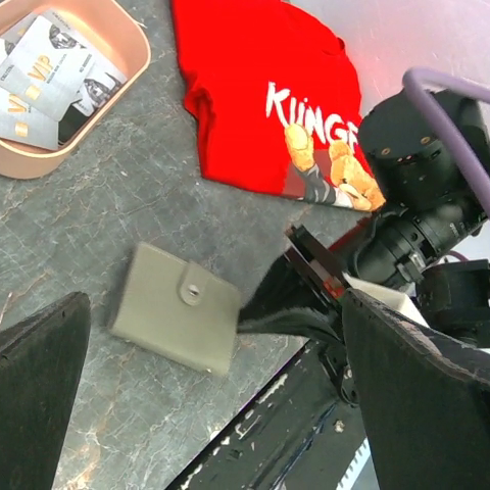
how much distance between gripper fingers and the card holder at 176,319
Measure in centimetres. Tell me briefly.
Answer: The fingertips are 20.5 cm from the card holder at 176,319.
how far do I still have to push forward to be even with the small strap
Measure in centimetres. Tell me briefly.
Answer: Approx. 13.6 cm.
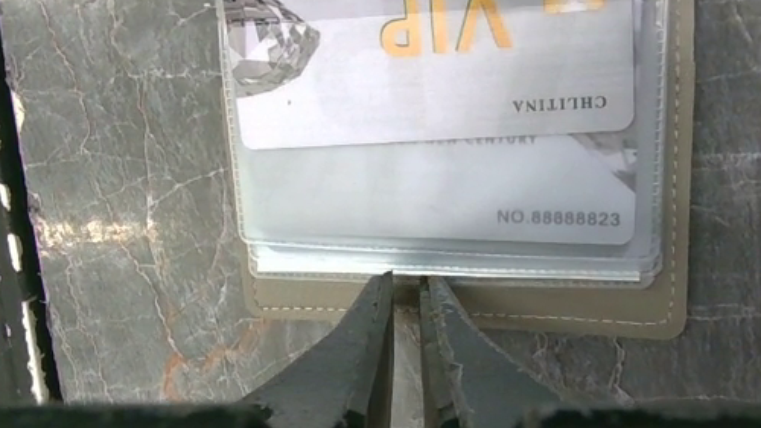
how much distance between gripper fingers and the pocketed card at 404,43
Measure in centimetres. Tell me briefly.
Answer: The fingertips are 5.4 cm from the pocketed card at 404,43.
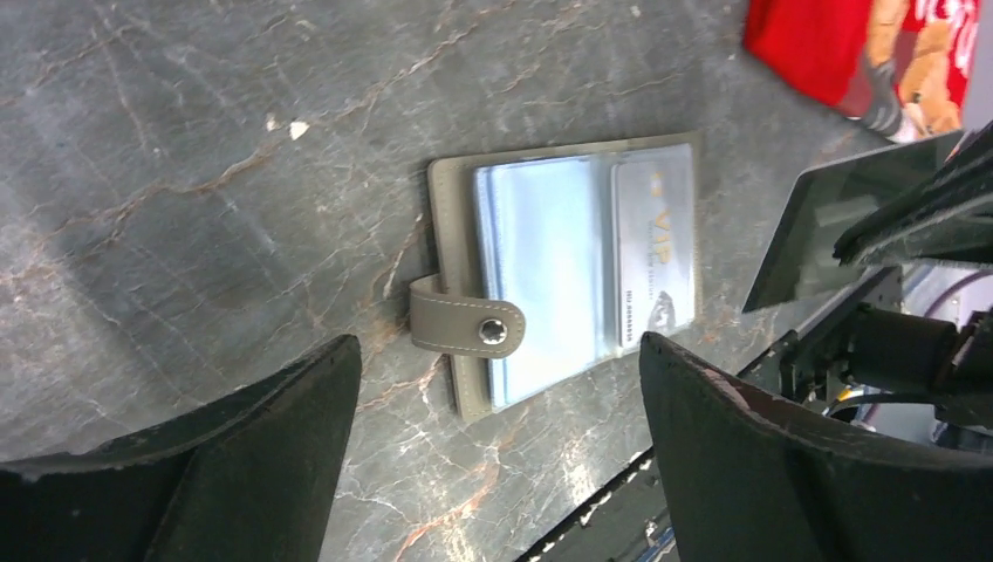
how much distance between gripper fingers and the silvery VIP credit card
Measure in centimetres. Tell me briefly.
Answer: The fingertips are 13.0 cm from the silvery VIP credit card.
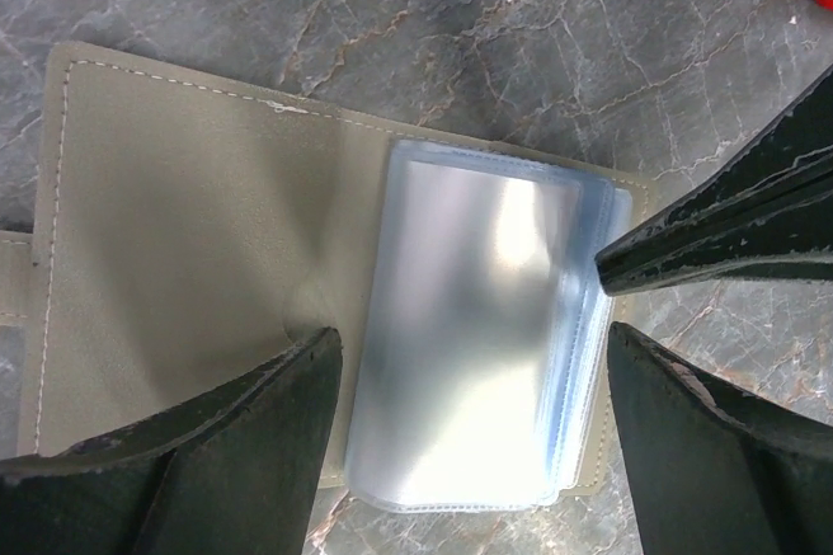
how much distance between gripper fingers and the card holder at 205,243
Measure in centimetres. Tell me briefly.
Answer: The fingertips are 7.2 cm from the card holder at 205,243.
